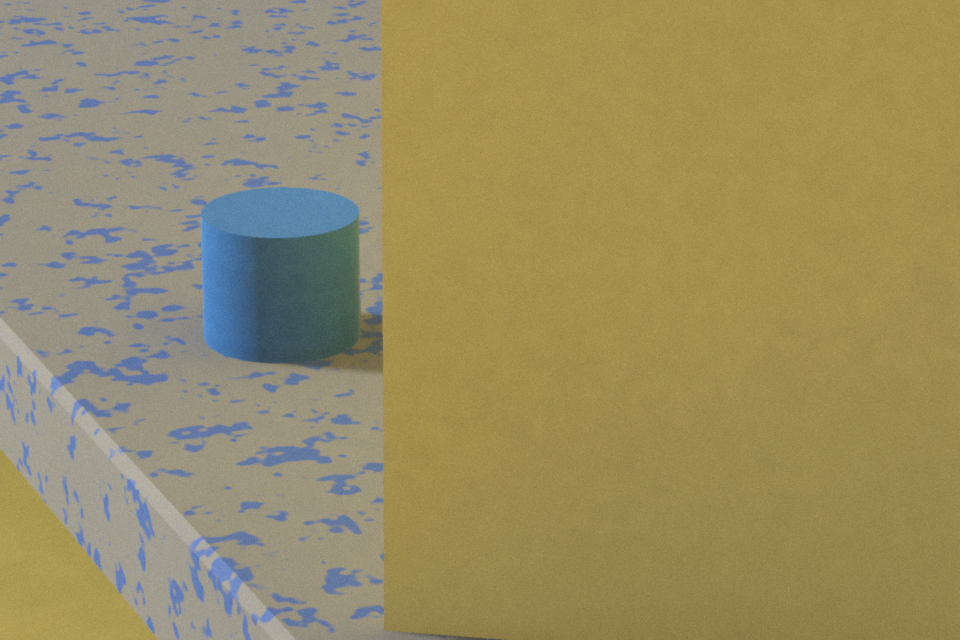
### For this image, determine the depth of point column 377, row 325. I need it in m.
0.645 m

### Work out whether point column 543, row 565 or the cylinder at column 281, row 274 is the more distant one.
the cylinder at column 281, row 274

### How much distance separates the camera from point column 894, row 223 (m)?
0.477 m

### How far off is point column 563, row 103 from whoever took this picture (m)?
0.478 m

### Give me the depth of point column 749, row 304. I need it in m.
0.485 m

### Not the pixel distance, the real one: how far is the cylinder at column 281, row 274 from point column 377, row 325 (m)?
0.034 m

